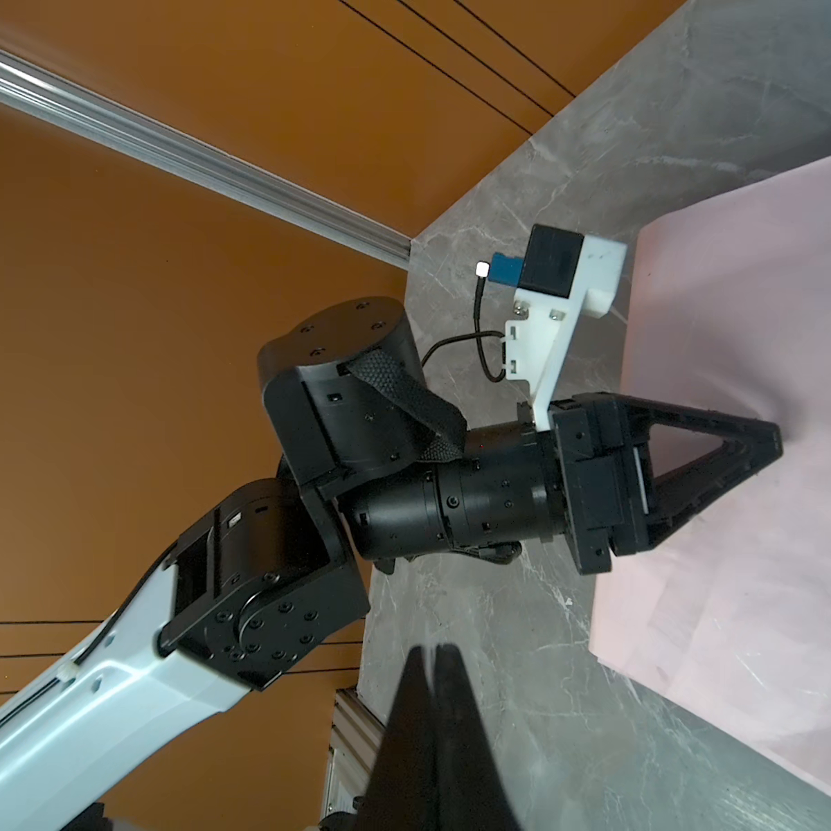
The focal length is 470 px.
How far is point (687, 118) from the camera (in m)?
0.397
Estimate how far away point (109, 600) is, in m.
0.622
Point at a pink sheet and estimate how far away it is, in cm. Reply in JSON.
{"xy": [782, 289], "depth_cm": 23.6}
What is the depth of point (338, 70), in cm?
56.1
